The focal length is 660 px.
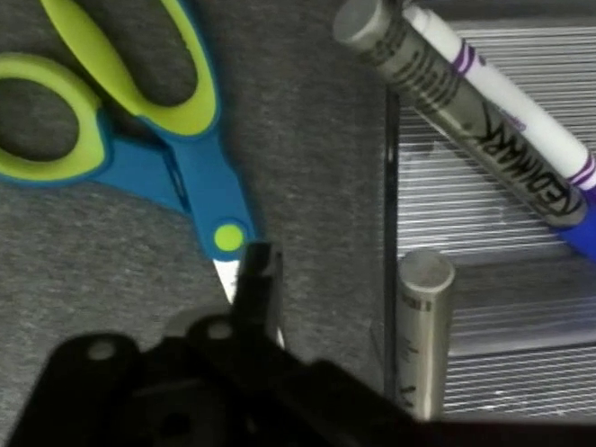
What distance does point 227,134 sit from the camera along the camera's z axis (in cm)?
22.9

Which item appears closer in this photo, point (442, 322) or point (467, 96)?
point (467, 96)

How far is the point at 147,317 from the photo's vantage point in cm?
24.8

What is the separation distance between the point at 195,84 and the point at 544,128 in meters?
0.116

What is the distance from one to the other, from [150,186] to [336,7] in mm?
86

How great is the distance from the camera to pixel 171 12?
0.206 m

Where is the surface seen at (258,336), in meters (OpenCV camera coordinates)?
(-0.007, 0.020, 0.117)

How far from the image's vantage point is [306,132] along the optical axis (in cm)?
23.3

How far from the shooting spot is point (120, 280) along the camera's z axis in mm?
242

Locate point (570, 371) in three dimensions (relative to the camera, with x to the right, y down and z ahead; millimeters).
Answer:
(116, 63, 275)

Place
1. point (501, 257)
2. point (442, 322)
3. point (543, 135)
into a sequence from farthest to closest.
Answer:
point (501, 257), point (543, 135), point (442, 322)

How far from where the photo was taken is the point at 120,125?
220 mm

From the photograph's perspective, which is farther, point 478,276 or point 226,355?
point 478,276

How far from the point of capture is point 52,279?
239 mm

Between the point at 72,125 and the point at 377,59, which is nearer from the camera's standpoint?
the point at 377,59

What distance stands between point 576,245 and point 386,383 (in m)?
0.088

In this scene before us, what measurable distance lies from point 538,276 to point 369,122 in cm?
9.4

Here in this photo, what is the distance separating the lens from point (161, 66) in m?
0.219

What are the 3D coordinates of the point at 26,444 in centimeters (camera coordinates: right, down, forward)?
(-3.6, 2.9, 9.1)

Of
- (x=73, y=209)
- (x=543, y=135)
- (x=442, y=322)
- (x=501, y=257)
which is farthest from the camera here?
(x=501, y=257)

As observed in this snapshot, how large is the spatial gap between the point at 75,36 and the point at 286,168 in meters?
0.081

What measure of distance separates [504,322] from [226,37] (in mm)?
154

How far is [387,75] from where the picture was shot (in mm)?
156
